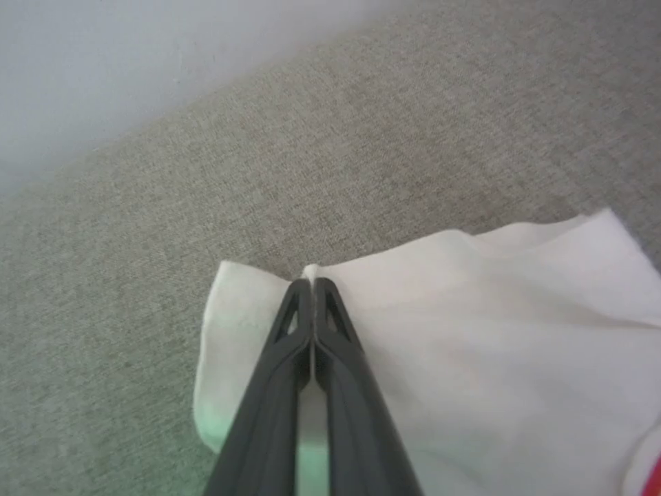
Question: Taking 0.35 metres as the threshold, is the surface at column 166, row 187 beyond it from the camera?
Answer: nope

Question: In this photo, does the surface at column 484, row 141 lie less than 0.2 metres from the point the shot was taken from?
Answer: yep

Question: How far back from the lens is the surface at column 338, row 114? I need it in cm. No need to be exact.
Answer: 15 centimetres

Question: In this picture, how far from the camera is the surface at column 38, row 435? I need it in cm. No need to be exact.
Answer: 11 centimetres

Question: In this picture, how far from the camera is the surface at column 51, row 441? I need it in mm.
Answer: 108 millimetres

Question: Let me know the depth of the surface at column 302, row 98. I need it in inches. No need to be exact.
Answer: 6 inches

